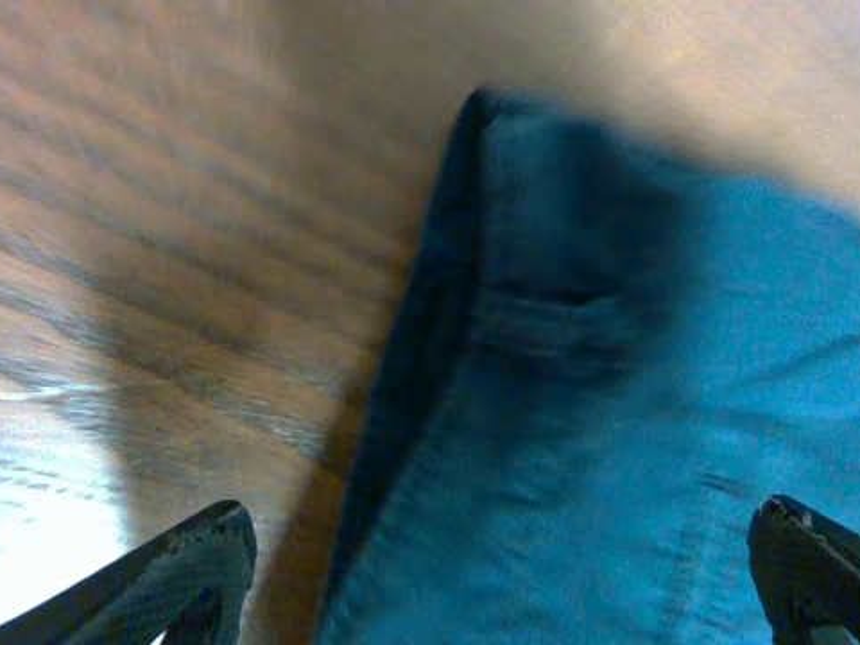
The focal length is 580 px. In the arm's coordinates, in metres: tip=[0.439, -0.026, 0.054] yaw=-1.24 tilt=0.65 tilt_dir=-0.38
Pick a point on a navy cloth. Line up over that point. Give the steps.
Navy cloth: pixel (676, 352)
Spot straight below the gripper: (392, 457)
Error right in the picture ≈ 0.094 m
Error up in the picture ≈ 0.027 m
Picture right, in the arm's axes = (cos(yaw), sin(yaw)) = (cos(-1.24), sin(-1.24)) = (0.325, -0.946)
Picture up, in the arm's axes = (-sin(yaw), cos(yaw)) = (0.946, 0.325)
Move = error right × picture right + error up × picture up = 0.094 × (0.325, -0.946) + 0.027 × (0.946, 0.325) = (0.056, -0.080) m
New position = tip + move = (0.439, -0.026) + (0.056, -0.080) = (0.495, -0.106) m
Length of the move = √(0.056² + (-0.080)²) = 0.098 m
Lined up to begin with (within 0.02 m)? 0.098 ≥ 0.02, so no
